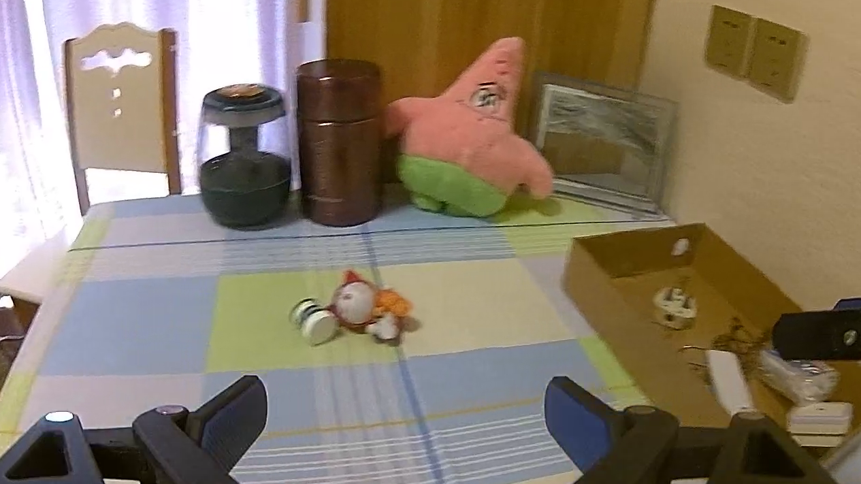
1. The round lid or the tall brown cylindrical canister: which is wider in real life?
The tall brown cylindrical canister.
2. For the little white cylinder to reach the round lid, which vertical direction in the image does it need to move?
Up.
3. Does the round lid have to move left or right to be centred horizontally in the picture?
Right.
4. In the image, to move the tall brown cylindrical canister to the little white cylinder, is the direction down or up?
Down.
